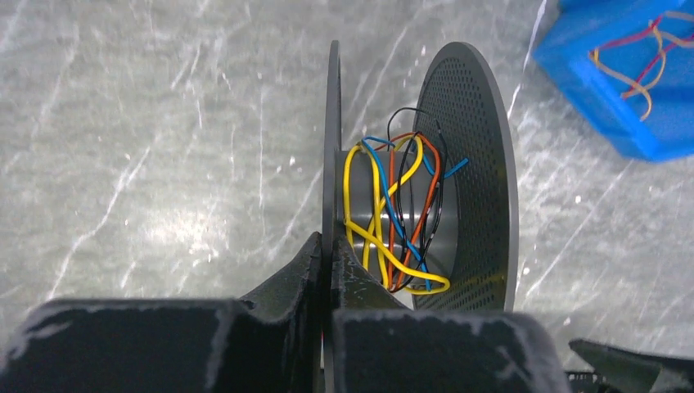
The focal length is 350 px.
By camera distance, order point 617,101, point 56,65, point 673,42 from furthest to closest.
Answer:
point 673,42 → point 617,101 → point 56,65

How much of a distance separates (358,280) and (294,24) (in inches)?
9.37

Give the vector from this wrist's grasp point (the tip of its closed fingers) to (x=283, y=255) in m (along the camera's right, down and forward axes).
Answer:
(-0.051, 0.034, 0.174)

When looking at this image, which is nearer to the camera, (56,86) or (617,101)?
(56,86)

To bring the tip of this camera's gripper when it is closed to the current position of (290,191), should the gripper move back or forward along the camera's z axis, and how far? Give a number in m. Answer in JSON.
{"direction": "forward", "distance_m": 0.158}

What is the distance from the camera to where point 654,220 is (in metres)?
0.414

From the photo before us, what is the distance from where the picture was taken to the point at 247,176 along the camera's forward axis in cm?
29.5

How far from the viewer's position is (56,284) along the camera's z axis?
0.287 m

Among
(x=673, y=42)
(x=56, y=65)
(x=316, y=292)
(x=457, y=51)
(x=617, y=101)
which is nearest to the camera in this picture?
(x=316, y=292)

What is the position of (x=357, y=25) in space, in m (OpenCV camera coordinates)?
(0.009, -0.137, 0.279)

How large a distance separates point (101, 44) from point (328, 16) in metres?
0.165

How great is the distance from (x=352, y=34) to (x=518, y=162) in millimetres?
203

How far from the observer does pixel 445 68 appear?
180 millimetres

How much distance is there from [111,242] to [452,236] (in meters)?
0.270

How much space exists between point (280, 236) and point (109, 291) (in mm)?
151

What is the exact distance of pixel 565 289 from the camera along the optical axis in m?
0.414

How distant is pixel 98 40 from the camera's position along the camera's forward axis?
0.245 m

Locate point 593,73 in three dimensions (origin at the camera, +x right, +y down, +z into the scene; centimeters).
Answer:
(19.5, -9.9, 27.5)

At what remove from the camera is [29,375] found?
0.030 m

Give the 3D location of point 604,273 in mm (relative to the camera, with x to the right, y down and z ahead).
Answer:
(312, 91, 422)

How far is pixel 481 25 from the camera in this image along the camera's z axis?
30.1 cm

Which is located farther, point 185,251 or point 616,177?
point 616,177

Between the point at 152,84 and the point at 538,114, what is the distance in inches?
13.35

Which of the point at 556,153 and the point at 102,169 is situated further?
the point at 556,153

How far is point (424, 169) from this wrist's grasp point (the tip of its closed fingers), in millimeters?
65

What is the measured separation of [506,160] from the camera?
0.134 m

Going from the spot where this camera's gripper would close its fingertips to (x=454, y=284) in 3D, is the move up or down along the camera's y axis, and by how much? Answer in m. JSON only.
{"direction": "down", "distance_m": 0.024}
